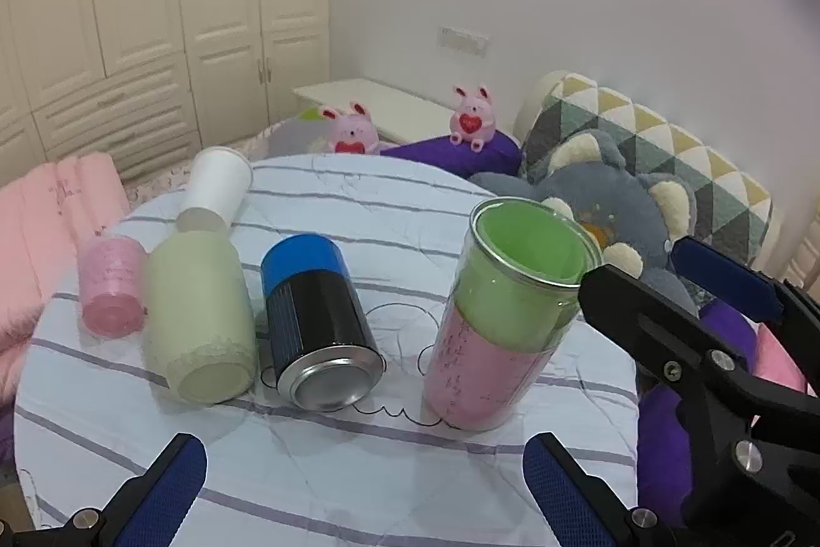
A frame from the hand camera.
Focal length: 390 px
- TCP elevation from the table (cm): 9.9
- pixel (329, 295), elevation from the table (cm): 5.6
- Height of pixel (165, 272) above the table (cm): 6.4
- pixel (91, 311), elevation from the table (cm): 3.6
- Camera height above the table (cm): 22.1
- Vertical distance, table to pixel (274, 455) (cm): 0.0
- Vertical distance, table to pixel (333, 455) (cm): 0.0
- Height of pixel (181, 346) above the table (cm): 5.1
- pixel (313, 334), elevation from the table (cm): 5.6
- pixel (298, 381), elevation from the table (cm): 3.9
